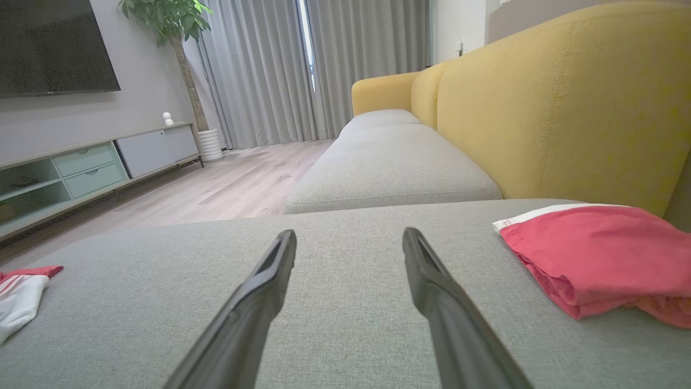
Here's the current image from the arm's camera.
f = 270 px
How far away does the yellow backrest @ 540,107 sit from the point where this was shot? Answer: 51.3 cm
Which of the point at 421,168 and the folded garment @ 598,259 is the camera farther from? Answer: The point at 421,168
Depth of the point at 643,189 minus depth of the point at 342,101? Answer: -299.9 cm
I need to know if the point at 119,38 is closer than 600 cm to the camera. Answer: Yes
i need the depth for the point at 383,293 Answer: 26.7 cm
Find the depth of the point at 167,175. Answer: 284.9 cm
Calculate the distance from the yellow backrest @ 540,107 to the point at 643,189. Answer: 27.1 cm
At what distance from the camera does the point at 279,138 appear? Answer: 380.9 cm
